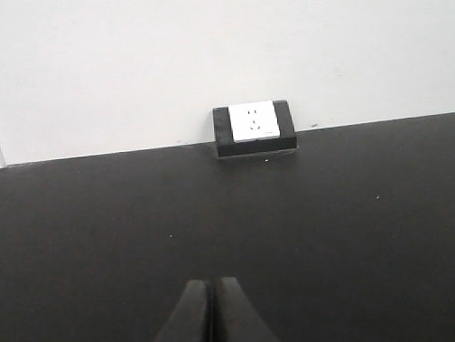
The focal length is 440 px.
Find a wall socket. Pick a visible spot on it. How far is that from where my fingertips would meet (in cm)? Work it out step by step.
Where the fingertips would meet: at (211, 307), depth ≈ 12.0 cm
Wall socket: at (254, 119), depth ≈ 82.9 cm
Forward = object depth - fingertip depth = 82.9 - 12.0 = 70.9 cm
Right of the fingertips ≈ 8.1 cm
Down from the fingertips ≈ -17.3 cm
Distance = √(forward² + right² + down²) = √(70.9² + 8.1² + (-17.3)²) = 73.4 cm
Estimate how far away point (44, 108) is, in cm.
84.7
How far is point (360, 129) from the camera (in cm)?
86.9
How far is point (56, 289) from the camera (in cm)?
51.1
